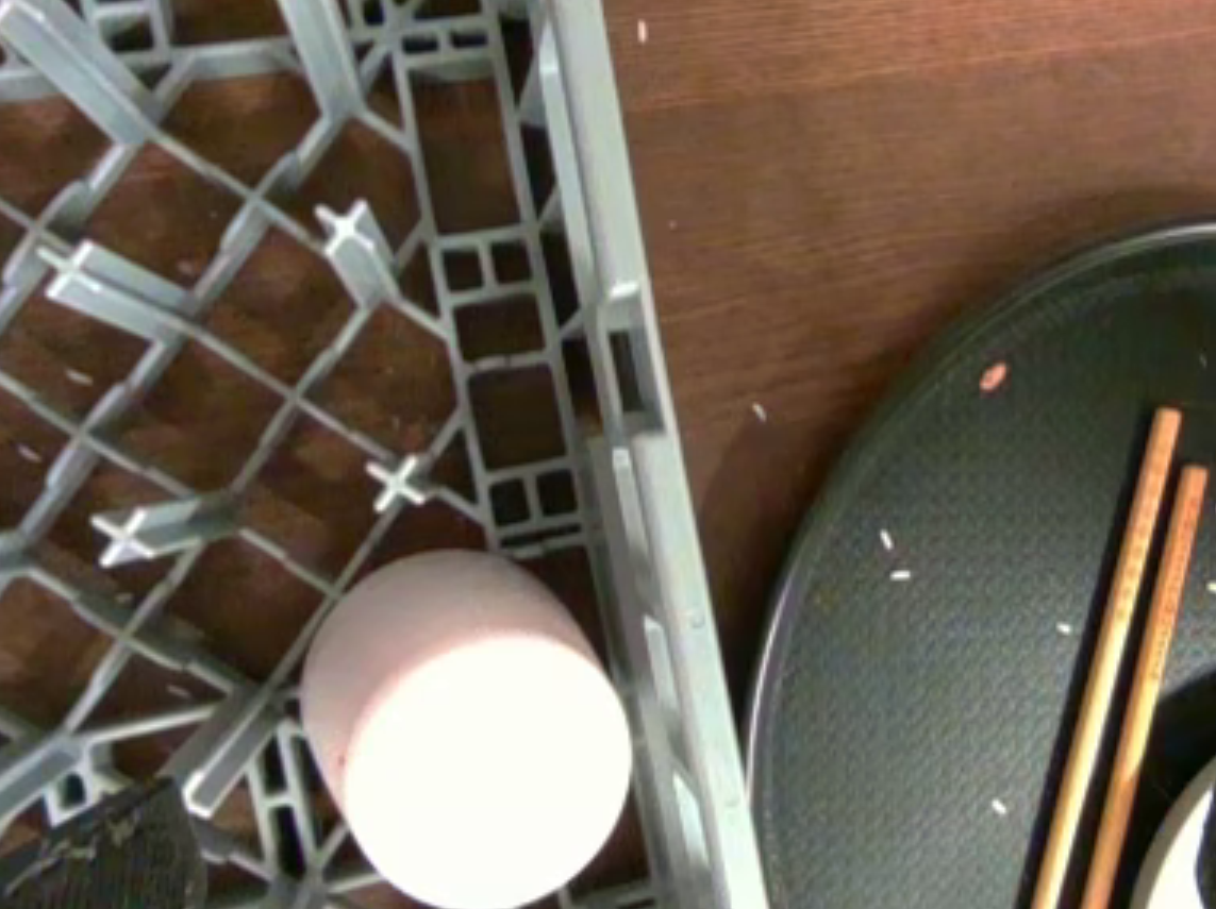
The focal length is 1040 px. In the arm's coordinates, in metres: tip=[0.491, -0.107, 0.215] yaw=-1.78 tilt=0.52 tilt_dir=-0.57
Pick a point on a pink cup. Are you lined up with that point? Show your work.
Pink cup: pixel (467, 725)
Going straight down, the gripper lands at: (578, 637)
Error right in the image ≈ -0.022 m
Error up in the image ≈ -0.016 m
Image right, in the arm's axes = (cos(yaw), sin(yaw)) = (cos(-1.78), sin(-1.78)) = (-0.208, -0.978)
Image up, in the arm's axes = (-sin(yaw), cos(yaw)) = (0.978, -0.208)
Move = error right × image right + error up × image up = -0.022 × (-0.208, -0.978) + (-0.016) × (0.978, -0.208) = (-0.011, 0.025) m
Goal = tip + move = (0.491, -0.107) + (-0.011, 0.025) = (0.480, -0.082) m
Length of the move = √((-0.011)² + 0.025²) = 0.027 m
Lined up (within 0.02 m)? 0.027 ≥ 0.02, so no
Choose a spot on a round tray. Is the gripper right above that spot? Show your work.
Round tray: pixel (962, 623)
Going straight down, the gripper lands at: (578, 637)
Error right in the image ≈ 0.131 m
Error up in the image ≈ -0.010 m
Image right, in the arm's axes = (cos(yaw), sin(yaw)) = (cos(-1.78), sin(-1.78)) = (-0.208, -0.978)
Image up, in the arm's axes = (-sin(yaw), cos(yaw)) = (0.978, -0.208)
Move = error right × image right + error up × image up = 0.131 × (-0.208, -0.978) + (-0.010) × (0.978, -0.208) = (-0.037, -0.126) m
Goal = tip + move = (0.491, -0.107) + (-0.037, -0.126) = (0.454, -0.233) m
Length of the move = √((-0.037)² + (-0.126)²) = 0.131 m
Lined up (within 0.02 m)? 0.131 ≥ 0.02, so no
